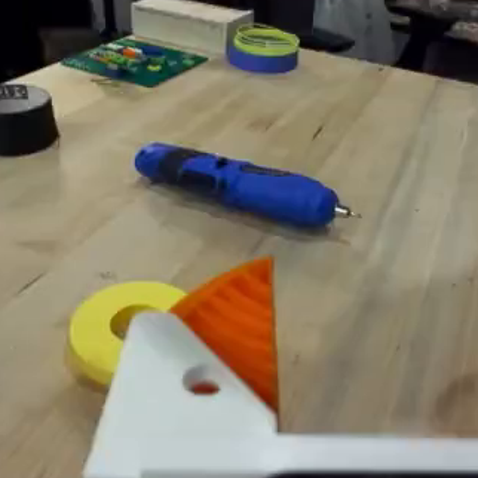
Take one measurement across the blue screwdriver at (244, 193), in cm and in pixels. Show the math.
Actual span ≈ 4.1 cm
Opposite edges: (241, 209), (252, 166)
Span in pixels = √((252 − 241)² + (209 − 166)²) = 44 px
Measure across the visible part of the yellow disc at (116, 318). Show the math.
Actual span ≈ 7.9 cm
Opposite edges: (74, 368), (147, 282)
Span in pixels = √((147 − 74)² + (368 − 282)²) = 113 px
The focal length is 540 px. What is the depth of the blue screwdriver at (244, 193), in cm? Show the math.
Depth = focal length × actual span ÷ span in pixels = 540 × 4.1 ÷ 44 = 50.3 cm
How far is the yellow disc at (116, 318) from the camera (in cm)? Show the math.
Depth = focal length × actual span ÷ span in pixels = 540 × 7.9 ÷ 113 = 37.8 cm
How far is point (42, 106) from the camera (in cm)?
56.7
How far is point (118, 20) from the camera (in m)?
2.755
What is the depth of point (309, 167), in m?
0.613
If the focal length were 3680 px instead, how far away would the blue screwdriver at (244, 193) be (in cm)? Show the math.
Depth = focal length × actual span ÷ span in pixels = 3680 × 4.1 ÷ 44 = 342.9 cm
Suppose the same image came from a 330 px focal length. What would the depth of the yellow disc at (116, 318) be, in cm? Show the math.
Depth = focal length × actual span ÷ span in pixels = 330 × 7.9 ÷ 113 = 23.1 cm
